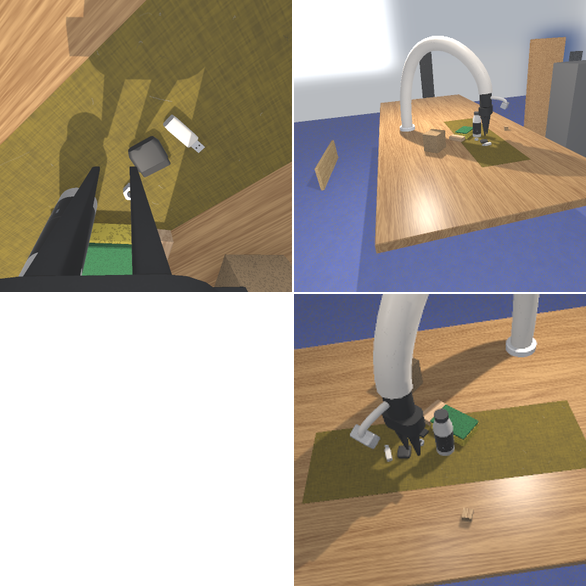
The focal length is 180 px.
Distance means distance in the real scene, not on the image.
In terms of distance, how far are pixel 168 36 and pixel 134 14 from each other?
0.031 meters

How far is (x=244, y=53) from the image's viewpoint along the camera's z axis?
0.517 ft

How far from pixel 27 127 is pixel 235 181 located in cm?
22.0

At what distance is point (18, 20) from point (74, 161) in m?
0.125

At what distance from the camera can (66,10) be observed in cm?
13.3

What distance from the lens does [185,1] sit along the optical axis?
13.9 centimetres

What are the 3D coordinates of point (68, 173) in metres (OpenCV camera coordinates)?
(-0.082, 0.029, 0.186)

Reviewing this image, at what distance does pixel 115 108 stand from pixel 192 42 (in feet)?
0.270

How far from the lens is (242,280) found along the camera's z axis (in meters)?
0.225

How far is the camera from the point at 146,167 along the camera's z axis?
17.8 cm

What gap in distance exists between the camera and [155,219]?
222mm

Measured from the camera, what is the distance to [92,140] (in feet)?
0.572

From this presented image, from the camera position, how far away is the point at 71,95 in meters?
0.156

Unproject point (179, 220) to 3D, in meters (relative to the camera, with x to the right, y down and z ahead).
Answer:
(0.040, 0.090, 0.225)

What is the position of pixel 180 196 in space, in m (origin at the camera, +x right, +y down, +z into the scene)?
(0.039, 0.057, 0.211)

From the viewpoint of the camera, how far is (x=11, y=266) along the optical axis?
23.6cm
